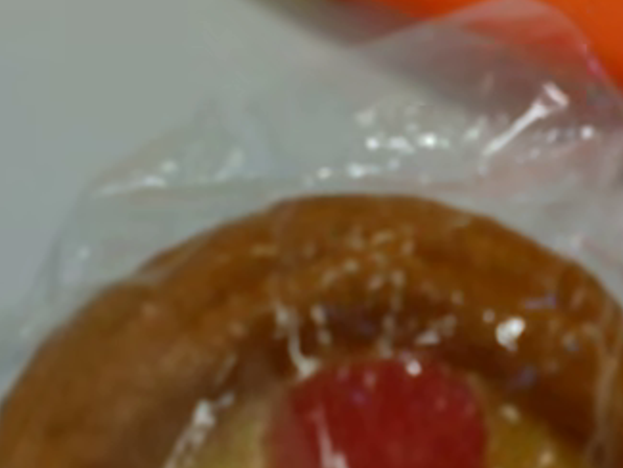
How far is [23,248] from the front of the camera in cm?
16.7

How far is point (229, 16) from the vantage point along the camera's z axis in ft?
0.55

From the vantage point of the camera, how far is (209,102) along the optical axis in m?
0.17

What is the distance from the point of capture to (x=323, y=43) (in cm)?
16.4

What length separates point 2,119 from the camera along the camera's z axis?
172 millimetres

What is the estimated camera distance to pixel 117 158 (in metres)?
0.17

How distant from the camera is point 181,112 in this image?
0.17 meters

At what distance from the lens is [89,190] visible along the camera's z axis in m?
0.17
